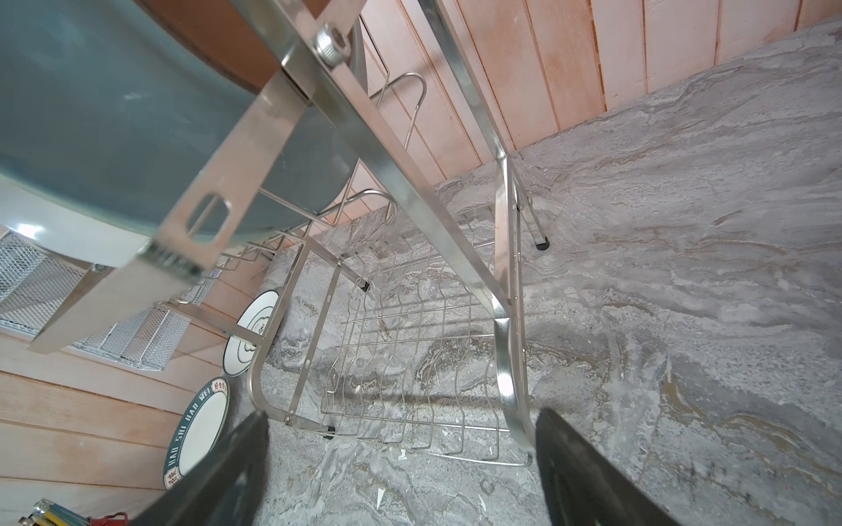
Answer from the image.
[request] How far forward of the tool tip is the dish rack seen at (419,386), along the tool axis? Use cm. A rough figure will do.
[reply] 21cm or so.
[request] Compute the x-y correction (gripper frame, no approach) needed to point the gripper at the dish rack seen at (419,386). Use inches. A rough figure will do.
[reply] The gripper should go 1in right and 9in down.
